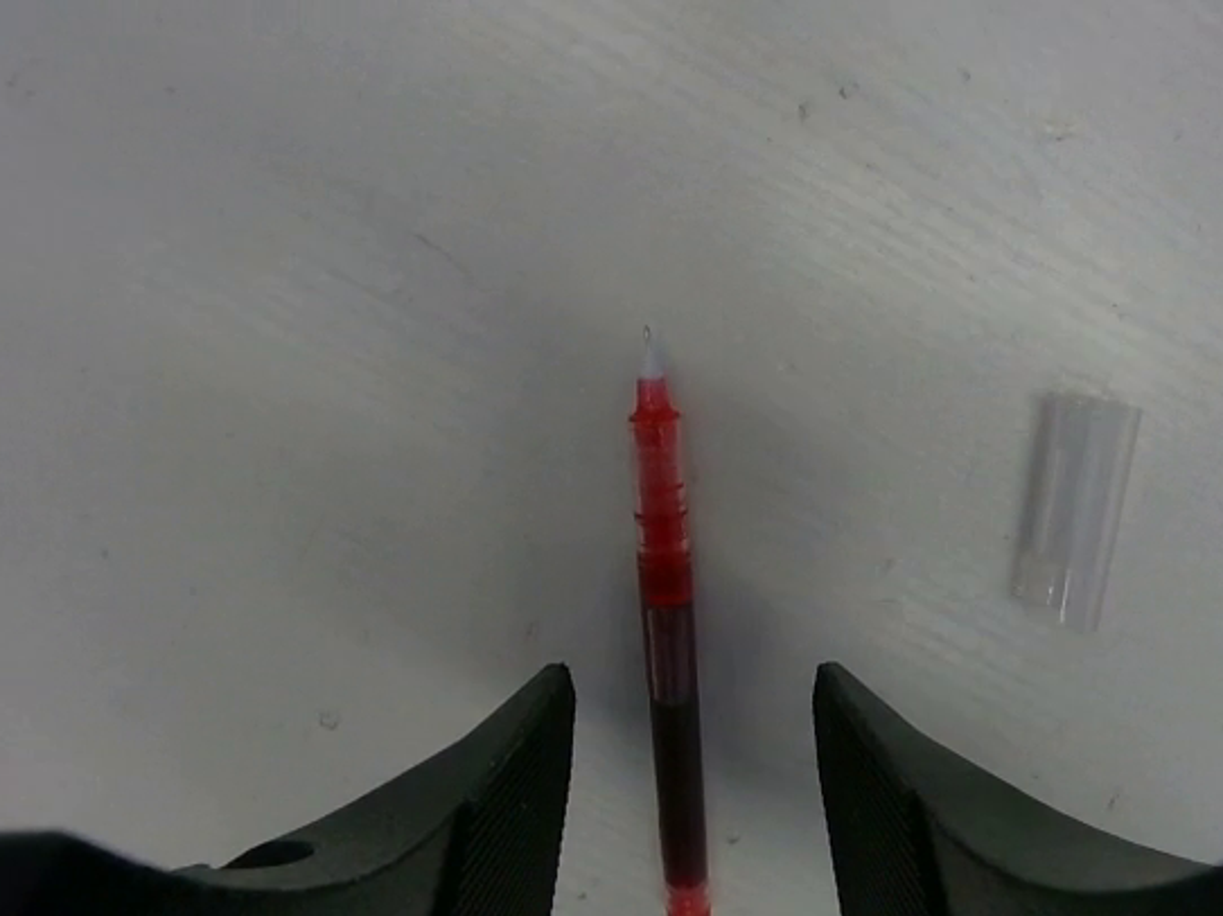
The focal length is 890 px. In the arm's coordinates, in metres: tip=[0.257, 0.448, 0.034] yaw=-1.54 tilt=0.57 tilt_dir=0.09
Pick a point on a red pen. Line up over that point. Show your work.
Red pen: at (664, 655)
Going straight down, the gripper lands at: (699, 624)
Gap right in the image ≈ -0.007 m
Gap up in the image ≈ -0.006 m
Image right, in the arm's axes = (cos(yaw), sin(yaw)) = (cos(-1.54), sin(-1.54)) = (0.031, -1.000)
Image up, in the arm's axes = (-sin(yaw), cos(yaw)) = (1.000, 0.031)
Move = gap right × image right + gap up × image up = -0.007 × (0.031, -1.000) + (-0.006) × (1.000, 0.031) = (-0.006, 0.007) m
New position = tip + move = (0.257, 0.448) + (-0.006, 0.007) = (0.251, 0.455) m
Distance to move = √((-0.006)² + 0.007²) = 0.009 m
Lined up to begin with (within 0.02 m)? 0.009 < 0.02, so yes
